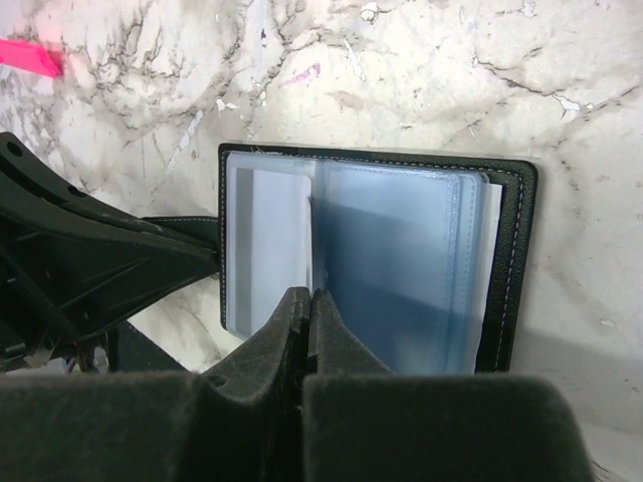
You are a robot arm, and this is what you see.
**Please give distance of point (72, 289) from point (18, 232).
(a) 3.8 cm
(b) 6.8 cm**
a

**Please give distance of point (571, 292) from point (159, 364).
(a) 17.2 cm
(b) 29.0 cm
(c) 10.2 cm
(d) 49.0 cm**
b

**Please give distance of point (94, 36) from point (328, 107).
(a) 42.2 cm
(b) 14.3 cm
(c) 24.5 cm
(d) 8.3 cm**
c

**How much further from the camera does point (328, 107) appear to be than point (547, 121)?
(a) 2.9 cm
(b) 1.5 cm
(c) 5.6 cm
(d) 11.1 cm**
c

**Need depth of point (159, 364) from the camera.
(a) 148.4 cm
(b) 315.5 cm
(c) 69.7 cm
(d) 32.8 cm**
d

